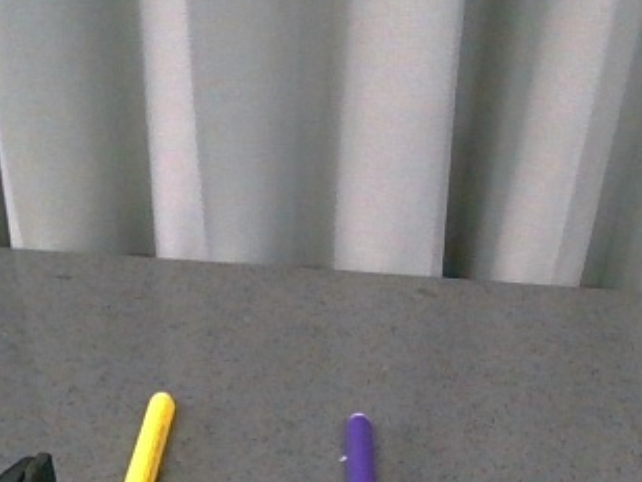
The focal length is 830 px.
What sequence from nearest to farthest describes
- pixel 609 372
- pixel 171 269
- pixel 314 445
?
1. pixel 314 445
2. pixel 609 372
3. pixel 171 269

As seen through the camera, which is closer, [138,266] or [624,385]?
[624,385]

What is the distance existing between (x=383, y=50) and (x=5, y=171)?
30.2 centimetres

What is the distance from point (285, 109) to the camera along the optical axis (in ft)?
2.11

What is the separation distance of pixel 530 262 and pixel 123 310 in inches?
12.77

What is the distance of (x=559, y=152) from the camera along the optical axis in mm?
627

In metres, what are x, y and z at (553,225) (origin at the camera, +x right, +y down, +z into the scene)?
(0.182, -0.011, 0.655)

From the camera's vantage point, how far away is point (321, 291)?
2.141 feet

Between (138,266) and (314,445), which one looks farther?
(138,266)

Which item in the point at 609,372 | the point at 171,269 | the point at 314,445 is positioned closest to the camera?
the point at 314,445

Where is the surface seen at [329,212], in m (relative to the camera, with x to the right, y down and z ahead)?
(0.007, -0.022, 0.689)

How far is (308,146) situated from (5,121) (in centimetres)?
22.9

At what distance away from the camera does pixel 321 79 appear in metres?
0.64

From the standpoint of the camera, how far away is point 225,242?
2.205 feet

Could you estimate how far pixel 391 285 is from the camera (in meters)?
0.67

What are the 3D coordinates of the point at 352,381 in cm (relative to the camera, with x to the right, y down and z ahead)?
(2.0, 9.3, 54.2)

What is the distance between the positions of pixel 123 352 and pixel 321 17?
27.8 cm

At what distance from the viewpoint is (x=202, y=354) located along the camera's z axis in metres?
0.56

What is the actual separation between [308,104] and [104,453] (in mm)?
314

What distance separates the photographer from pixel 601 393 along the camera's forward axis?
0.55 meters

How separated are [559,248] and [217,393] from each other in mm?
305

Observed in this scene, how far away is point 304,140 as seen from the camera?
2.177 ft

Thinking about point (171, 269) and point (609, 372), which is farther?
point (171, 269)
